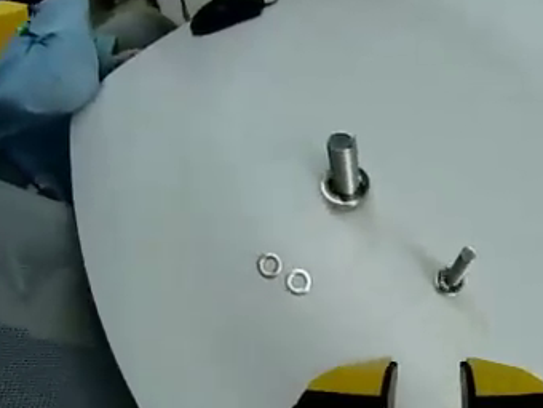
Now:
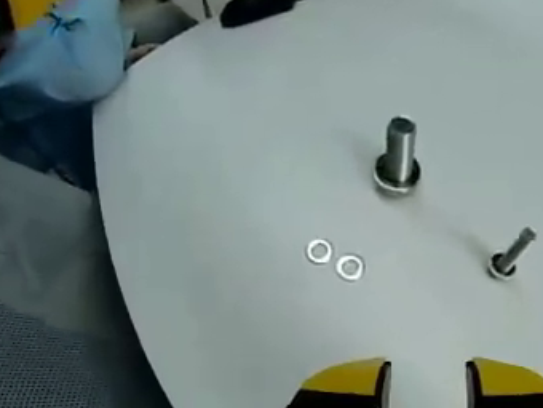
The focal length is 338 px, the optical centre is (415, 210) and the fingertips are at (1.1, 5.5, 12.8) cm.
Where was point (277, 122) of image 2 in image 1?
[236, 134]
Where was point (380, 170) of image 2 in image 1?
[329, 183]
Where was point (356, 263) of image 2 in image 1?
[304, 276]
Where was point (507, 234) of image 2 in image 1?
[452, 250]
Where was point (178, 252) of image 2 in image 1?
[145, 265]
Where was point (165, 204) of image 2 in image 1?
[134, 217]
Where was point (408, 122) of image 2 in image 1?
[348, 137]
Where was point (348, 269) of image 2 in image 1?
[297, 283]
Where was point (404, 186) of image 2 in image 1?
[353, 199]
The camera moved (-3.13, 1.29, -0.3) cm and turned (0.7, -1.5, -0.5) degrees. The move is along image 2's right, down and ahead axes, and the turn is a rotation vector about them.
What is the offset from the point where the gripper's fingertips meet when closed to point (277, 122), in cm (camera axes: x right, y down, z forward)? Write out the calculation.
In image 1: (236, 134)
Lens distortion: too large to triangulate
Depth: about 28.9 cm
Right of the camera: about -12.9 cm
Down from the camera: about -8.2 cm
From the fingertips = (right, down, depth) - fingertips = (-12.9, -8.2, 28.9) - (1.1, 5.5, 12.8) = (-14.0, -13.7, 16.1) cm
Between the fingers? no
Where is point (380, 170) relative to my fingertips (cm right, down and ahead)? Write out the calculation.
In image 1: (329, 183)
Lens distortion: small
Corrected for the turn = (329, 183) rotated by (-0.7, 1.5, 0.5) degrees = (339, 187)
Disparity in x = 339 - 380 = -41 px
Pixels from centre = 339 - 415 = -76 px
Depth = (focal length * move right - pixels from centre * move ahead) / disparity = (338 * (-3.13) - (-76) * (-0.3)) / (-41) = (-1057.94 - 22.8) / (-41) = -1080.74 / (-41) = 26.4 cm
Right of the camera = (x - centre x) * depth / focal length = (380 - 415) * 26.4 / 338 = -2.7 cm
Down from the camera = (y - centre y) * depth / focal length = (170 - 210) * 26.4 / 338 = -3.1 cm
From the fingertips = (right, down, depth) - fingertips = (-2.7, -3.1, 26.4) - (1.1, 5.5, 12.8) = (-3.8, -8.6, 13.6) cm
Between the fingers? no
